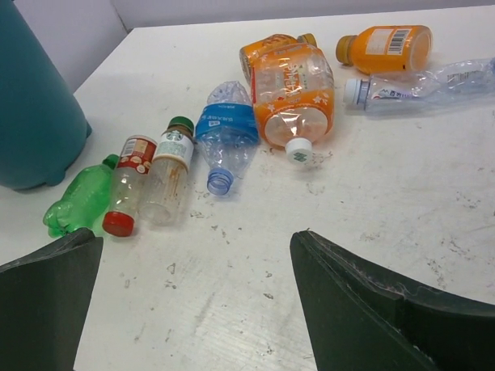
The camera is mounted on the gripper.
Which of the orange-labelled bottle at pixel (391, 48) or the green bottle at pixel (74, 212) would a right-to-left scan of the image pass over first? Answer: the orange-labelled bottle
To blur out the green bottle at pixel (74, 212) for privacy, which half of the image should I blur, right or left? Answer: left
To push the orange-labelled bottle at pixel (391, 48) off the farther of the photo's left and right edges, which side of it do I poke, left or right? Answer: right
